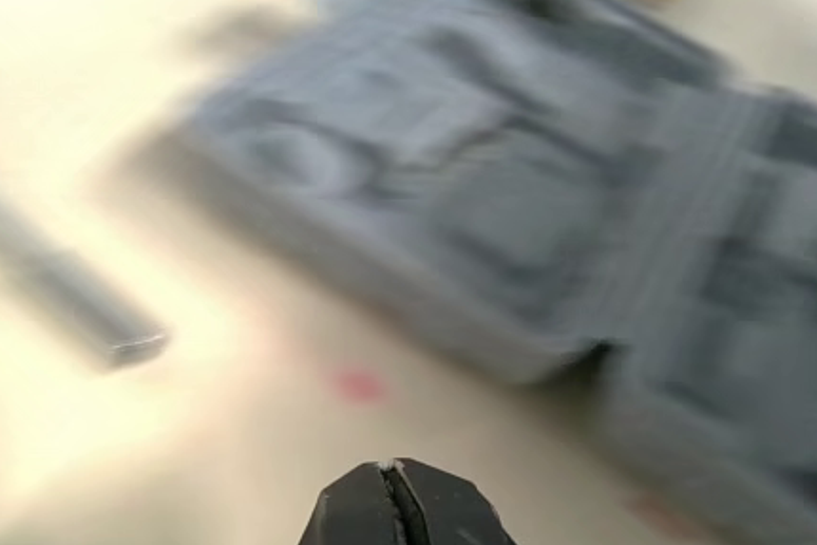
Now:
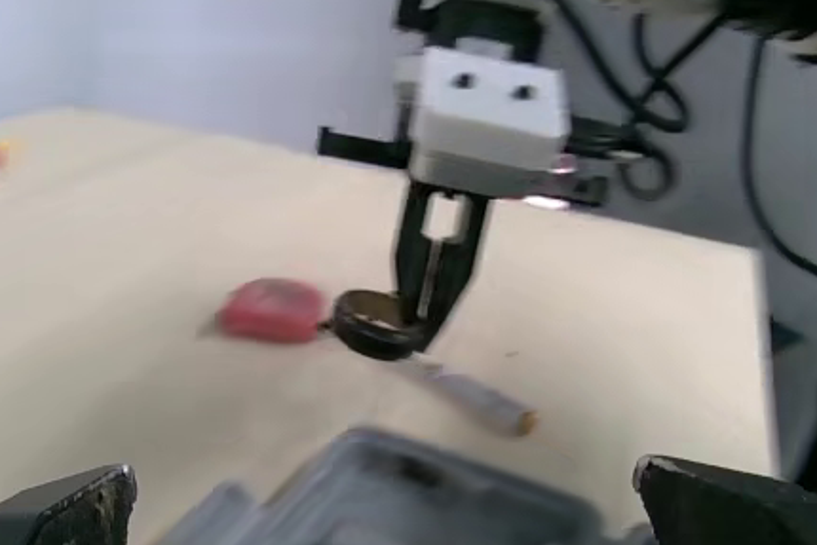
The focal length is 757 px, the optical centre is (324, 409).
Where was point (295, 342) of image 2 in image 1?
out of view
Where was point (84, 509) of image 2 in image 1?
on the gripper
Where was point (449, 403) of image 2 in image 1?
out of view
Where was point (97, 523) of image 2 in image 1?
on the gripper
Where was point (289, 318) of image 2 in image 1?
out of view
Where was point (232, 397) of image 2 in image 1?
out of view
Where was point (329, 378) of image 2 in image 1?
out of view
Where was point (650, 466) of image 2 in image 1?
on the gripper
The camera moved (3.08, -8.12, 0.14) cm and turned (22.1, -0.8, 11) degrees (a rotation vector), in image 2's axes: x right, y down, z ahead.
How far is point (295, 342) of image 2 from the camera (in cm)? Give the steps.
In image 1: out of view, so can't triangulate
Depth ≈ 45.4 cm
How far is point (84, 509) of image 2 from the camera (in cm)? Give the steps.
In image 1: it moves with the camera, so can't triangulate
Depth ≈ 8.5 cm
